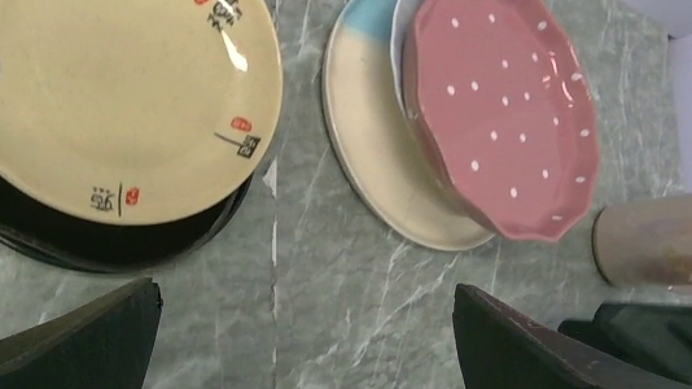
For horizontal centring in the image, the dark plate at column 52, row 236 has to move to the right.
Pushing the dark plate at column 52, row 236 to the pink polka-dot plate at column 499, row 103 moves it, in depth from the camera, farther
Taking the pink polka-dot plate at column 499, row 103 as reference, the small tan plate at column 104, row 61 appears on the left side in the photo.
